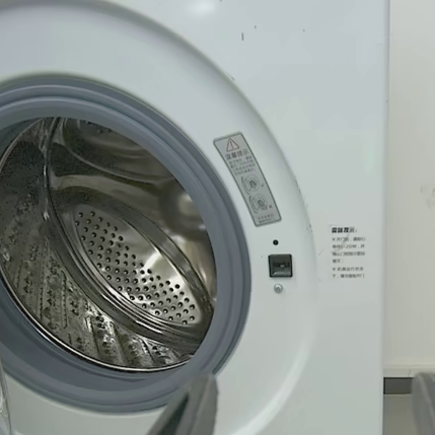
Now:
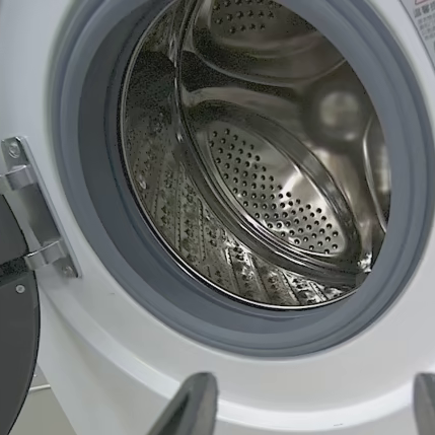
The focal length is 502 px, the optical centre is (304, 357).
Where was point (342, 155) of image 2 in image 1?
[196, 241]
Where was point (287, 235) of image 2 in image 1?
[148, 307]
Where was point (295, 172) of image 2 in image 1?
[155, 253]
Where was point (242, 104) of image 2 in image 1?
[107, 192]
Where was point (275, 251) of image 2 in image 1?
[136, 321]
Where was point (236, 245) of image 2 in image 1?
[98, 315]
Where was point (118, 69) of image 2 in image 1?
out of view
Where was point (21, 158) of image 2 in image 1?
out of view
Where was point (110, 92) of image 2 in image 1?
out of view
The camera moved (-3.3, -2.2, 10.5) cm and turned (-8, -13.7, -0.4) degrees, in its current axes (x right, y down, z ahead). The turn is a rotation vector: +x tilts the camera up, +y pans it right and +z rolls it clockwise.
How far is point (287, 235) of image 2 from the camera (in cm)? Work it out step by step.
Match in image 1: (148, 307)
Lens distortion: small
Without the rotation = (148, 307) rotated by (8, 13.7, 0.4) degrees = (271, 238)
Disparity in x = 271 − 287 = -16 px
Pixels from centre = 271 − 304 = -33 px
Depth = (focal length × move right − pixels from centre × move ahead) / disparity = (502 × (-3.3) − (-33) × 10.5) / (-16) = (-1656.6 − (-346.5)) / (-16) = -1310.1 / (-16) = 81.9 cm
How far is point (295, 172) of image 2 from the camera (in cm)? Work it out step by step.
Match in image 1: (155, 253)
Lens distortion: small
Without the rotation = (155, 253) rotated by (8, 13.7, 0.4) degrees = (277, 182)
Disparity in x = 277 − 295 = -18 px
Pixels from centre = 277 − 304 = -27 px
Depth = (focal length × move right − pixels from centre × move ahead) / disparity = (502 × (-3.3) − (-27) × 10.5) / (-18) = (-1656.6 − (-283.5)) / (-18) = -1373.1 / (-18) = 76.3 cm
